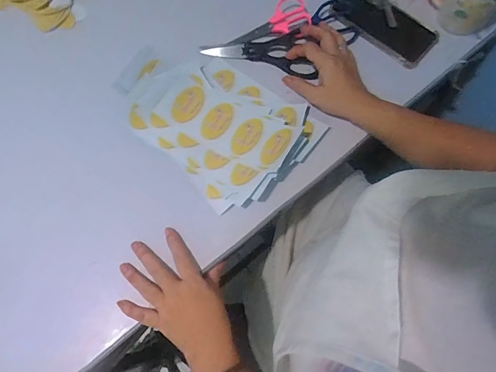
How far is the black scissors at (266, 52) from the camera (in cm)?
55.8
